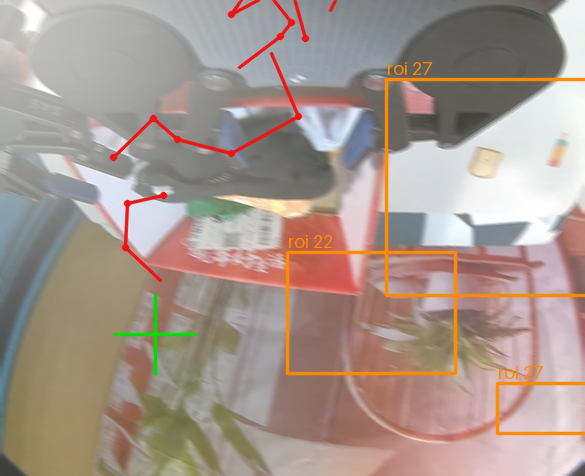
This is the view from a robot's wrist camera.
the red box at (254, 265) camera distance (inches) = 13.3
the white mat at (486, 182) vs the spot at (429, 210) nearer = white mat at (486, 182)
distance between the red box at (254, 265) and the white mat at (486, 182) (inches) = 12.7
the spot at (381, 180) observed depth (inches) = 6.7
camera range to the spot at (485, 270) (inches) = 19.1
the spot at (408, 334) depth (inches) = 17.7
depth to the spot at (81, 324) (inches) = 19.8
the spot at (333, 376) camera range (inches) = 17.1
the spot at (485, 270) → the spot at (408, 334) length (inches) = 9.0
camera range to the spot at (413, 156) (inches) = 11.6
